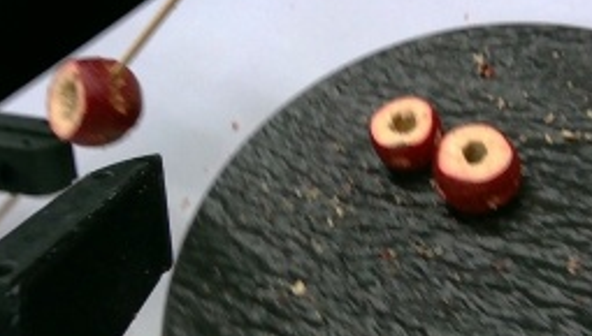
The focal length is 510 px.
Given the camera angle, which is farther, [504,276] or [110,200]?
[504,276]

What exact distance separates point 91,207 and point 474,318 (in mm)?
122

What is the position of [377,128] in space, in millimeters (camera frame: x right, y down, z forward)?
(33, -16, 201)

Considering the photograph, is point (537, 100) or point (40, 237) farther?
point (537, 100)

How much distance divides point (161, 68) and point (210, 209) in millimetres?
200

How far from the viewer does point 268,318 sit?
0.185m

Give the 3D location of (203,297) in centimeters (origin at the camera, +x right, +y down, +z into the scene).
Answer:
(-3.4, 4.8, 19.7)

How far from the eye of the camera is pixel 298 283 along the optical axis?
0.191m

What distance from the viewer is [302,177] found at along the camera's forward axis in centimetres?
22.3

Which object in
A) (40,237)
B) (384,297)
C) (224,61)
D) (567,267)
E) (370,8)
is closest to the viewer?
(40,237)

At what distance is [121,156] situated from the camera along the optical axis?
32.7 centimetres

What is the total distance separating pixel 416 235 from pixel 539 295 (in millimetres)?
48

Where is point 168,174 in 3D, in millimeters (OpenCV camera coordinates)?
(-70, 3, 293)

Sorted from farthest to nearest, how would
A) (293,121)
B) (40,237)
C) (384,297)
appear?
(293,121)
(384,297)
(40,237)

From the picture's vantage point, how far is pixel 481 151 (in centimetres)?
17.2

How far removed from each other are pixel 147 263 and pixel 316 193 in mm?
132

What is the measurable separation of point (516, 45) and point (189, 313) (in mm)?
171

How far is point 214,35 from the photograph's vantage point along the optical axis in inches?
15.19

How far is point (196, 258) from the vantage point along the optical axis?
20.9cm

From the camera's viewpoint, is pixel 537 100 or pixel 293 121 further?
pixel 293 121

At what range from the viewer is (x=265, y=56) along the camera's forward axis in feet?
1.093

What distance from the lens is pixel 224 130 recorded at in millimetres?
297

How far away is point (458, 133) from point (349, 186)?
54 millimetres
